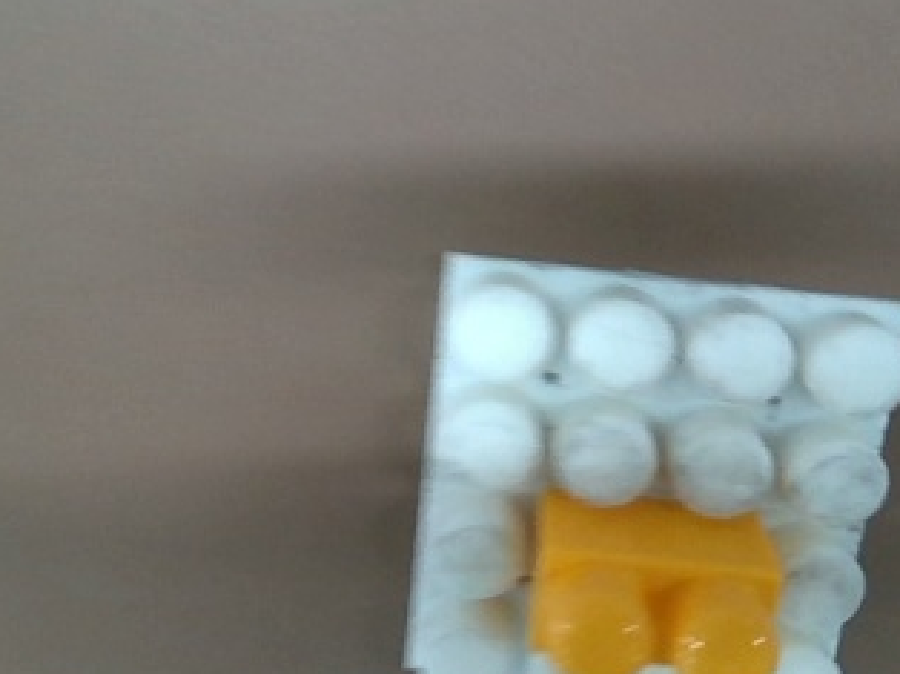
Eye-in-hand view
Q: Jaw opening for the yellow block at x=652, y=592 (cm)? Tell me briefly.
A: To fit around the yellow block at x=652, y=592, the fingers should spread 6.2 centimeters.
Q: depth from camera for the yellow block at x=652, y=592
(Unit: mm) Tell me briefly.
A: From where the picture was taken, the yellow block at x=652, y=592 is about 286 millimeters away.
